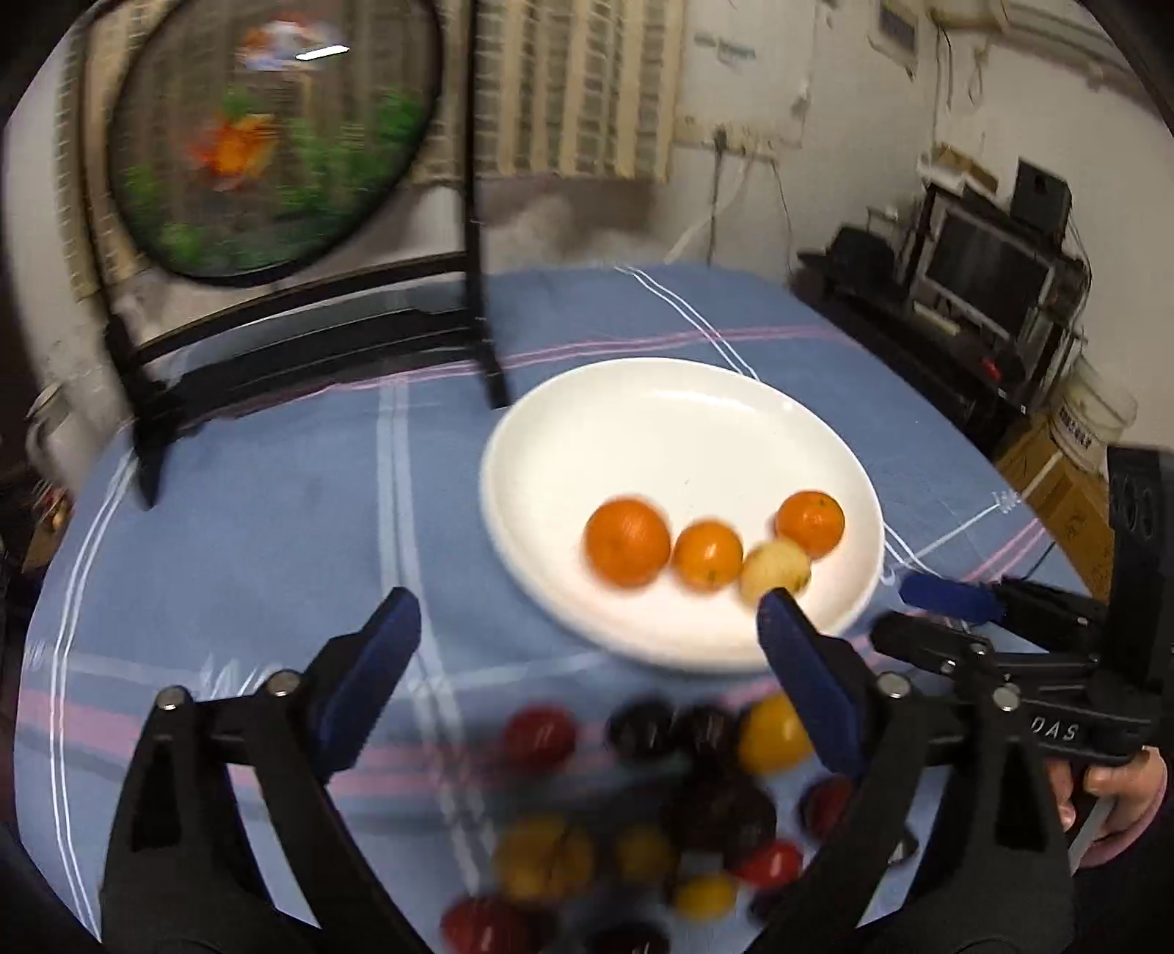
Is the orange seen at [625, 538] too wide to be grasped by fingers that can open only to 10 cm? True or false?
false

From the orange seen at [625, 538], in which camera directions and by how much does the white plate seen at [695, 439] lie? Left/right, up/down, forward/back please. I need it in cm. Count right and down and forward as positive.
(+6.1, -5.3, +11.4)

